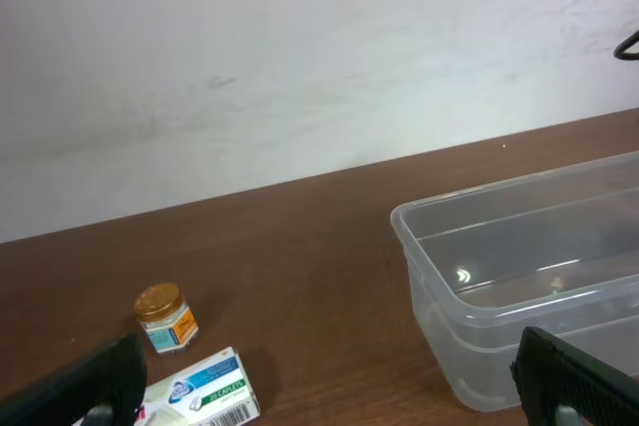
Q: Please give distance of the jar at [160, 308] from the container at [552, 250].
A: 13.5 inches
